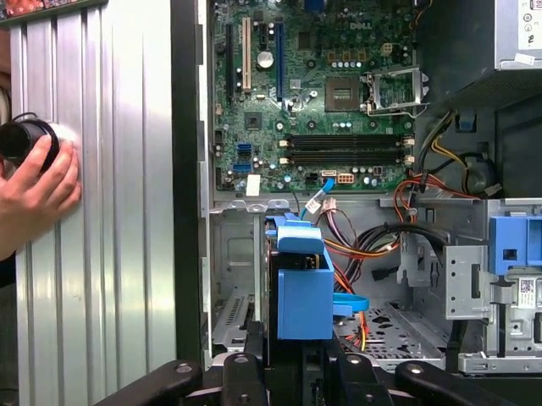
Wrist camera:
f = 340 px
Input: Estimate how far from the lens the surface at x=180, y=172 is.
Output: 10.2 inches
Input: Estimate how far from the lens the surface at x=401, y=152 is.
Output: 15.7 inches
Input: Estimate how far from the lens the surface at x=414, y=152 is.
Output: 16.3 inches
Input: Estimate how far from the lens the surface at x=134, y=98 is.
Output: 17.1 inches
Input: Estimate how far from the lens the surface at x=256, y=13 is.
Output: 16.0 inches
